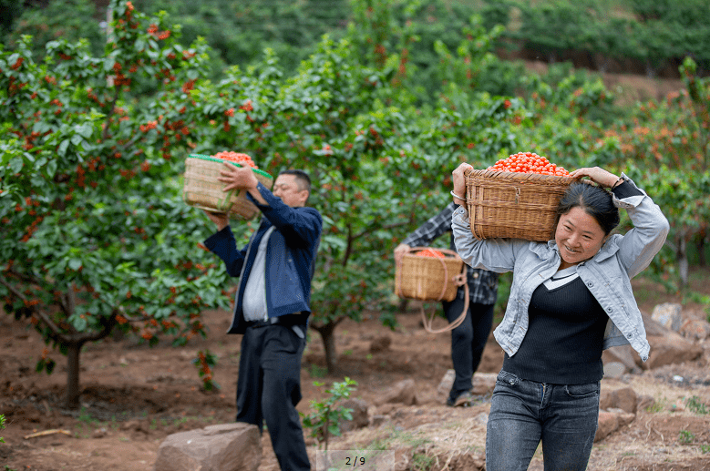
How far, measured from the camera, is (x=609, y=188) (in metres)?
2.36

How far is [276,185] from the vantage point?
3.76 metres

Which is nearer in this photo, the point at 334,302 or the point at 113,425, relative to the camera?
the point at 113,425

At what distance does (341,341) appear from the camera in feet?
30.5

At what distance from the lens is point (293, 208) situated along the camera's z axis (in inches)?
141

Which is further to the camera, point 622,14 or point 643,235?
point 622,14

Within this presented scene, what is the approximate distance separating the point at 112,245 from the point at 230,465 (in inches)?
109

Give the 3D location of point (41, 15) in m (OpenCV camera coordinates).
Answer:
(-6.75, -4.73, 12.57)

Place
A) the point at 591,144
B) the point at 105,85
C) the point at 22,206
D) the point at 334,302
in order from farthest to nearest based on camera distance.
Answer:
the point at 591,144, the point at 334,302, the point at 105,85, the point at 22,206

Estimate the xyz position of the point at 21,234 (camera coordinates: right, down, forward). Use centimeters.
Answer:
(-267, -1, 467)

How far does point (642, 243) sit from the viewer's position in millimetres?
2246

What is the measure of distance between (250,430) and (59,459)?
1.46 m

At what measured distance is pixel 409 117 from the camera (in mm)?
10180

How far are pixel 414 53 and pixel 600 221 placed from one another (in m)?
23.9

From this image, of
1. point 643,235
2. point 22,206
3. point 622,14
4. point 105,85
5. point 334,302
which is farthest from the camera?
point 622,14

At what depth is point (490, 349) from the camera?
8.34 meters

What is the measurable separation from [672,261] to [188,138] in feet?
31.5

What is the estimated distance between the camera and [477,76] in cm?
1436

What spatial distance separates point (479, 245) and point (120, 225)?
3942 millimetres

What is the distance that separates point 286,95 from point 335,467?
3177mm

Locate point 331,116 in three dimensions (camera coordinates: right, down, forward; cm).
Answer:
(-24, -123, 603)

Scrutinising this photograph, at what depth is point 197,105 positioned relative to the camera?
16.0 feet
